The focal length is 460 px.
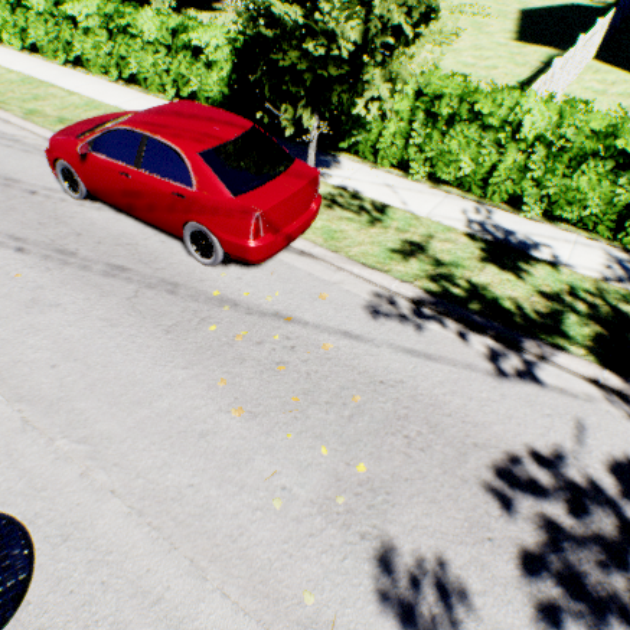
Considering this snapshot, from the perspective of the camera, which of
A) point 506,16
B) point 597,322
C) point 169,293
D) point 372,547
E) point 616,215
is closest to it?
point 372,547

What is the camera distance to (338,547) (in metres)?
4.04

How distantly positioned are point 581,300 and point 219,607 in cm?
609

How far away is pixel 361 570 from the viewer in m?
3.93

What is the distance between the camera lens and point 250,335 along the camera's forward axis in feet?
19.0

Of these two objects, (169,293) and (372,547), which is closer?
(372,547)

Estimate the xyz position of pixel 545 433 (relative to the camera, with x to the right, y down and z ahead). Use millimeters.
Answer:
(2427, 1265, 5259)

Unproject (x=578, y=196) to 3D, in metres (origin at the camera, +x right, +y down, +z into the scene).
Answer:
(4.18, -1.91, 7.97)

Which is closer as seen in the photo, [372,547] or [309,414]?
[372,547]

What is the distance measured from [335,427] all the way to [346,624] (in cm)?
179

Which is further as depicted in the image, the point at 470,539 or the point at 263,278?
the point at 263,278

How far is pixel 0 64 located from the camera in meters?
12.4

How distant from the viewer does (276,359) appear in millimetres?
5528

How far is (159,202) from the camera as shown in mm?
6438

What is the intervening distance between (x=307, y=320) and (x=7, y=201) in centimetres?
573

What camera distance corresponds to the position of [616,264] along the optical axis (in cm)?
772

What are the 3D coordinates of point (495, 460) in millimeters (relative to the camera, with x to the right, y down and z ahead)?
(1787, 1474, 4914)

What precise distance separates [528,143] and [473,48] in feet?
42.1

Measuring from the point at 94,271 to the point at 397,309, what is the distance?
4.31 m

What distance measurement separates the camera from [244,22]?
5492 millimetres

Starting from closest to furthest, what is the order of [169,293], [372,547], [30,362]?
[372,547] < [30,362] < [169,293]

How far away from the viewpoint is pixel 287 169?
261 inches

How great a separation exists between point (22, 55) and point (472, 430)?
1610cm
